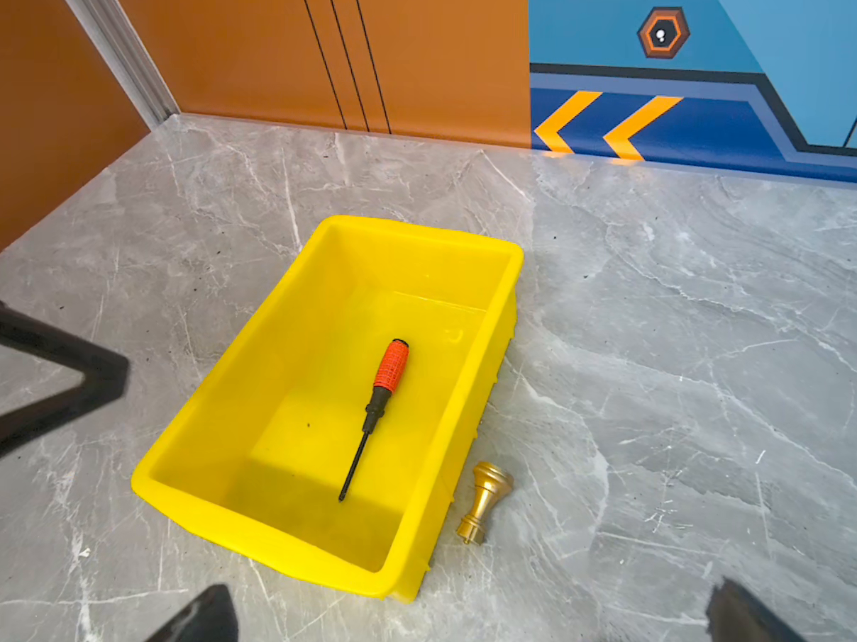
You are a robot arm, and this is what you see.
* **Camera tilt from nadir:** 42°
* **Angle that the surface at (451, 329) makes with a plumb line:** 89°
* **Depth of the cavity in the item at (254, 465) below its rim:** 74 mm
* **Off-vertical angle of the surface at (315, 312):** 2°
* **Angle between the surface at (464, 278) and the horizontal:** 90°
